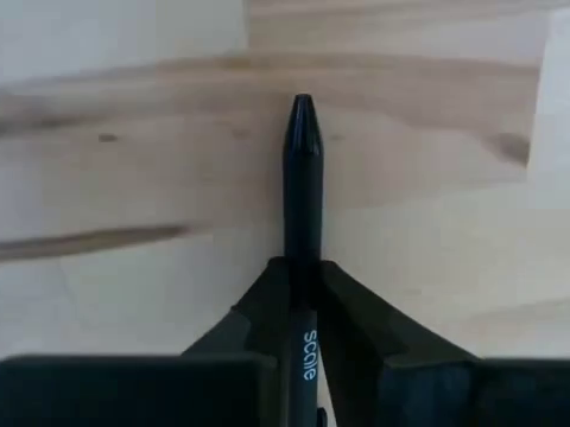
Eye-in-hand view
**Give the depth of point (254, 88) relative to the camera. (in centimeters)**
8.9 centimeters.

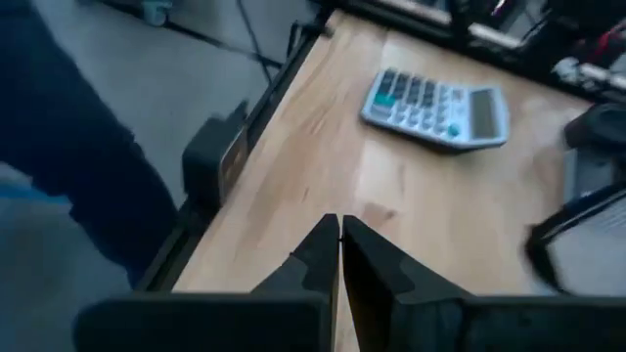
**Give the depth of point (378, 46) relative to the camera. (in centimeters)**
47.2 centimeters.

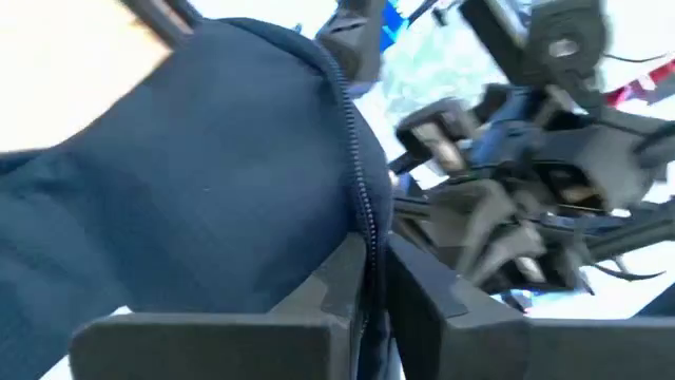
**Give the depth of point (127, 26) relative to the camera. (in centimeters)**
35.8 centimeters.

